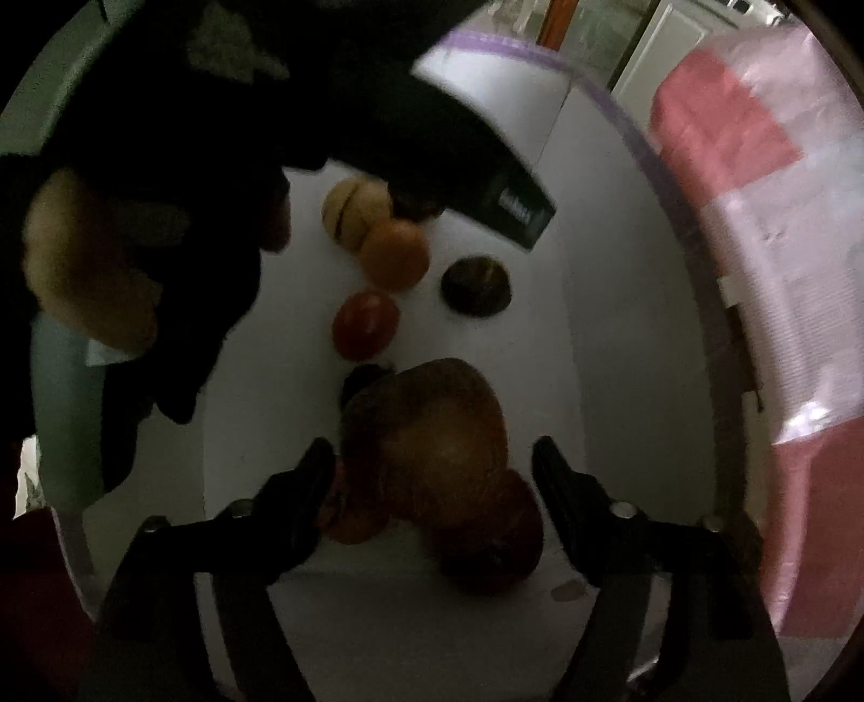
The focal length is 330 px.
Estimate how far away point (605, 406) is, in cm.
17.1
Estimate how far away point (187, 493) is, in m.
0.150
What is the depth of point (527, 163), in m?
0.234
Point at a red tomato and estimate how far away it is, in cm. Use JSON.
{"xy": [367, 320], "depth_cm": 17.3}
